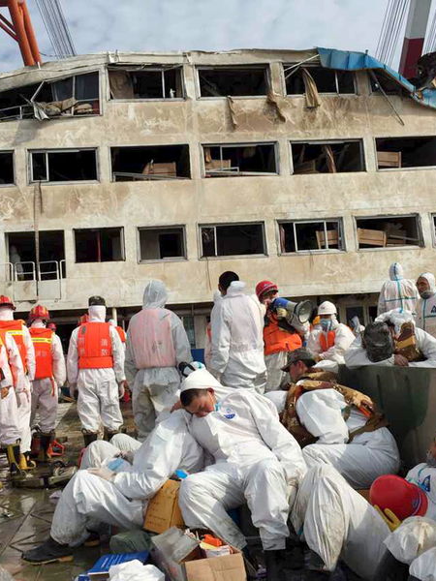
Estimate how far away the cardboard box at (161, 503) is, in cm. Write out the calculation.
Edge pixels: (166, 480), (166, 531)
Physical size ~ 33.1 cm
Apparent size = 531 - 480 = 51 px
Focal length ~ 590 px
Depth = focal length * physical size / apparent size = 590 * 33.1 / 51 = 382.9 cm
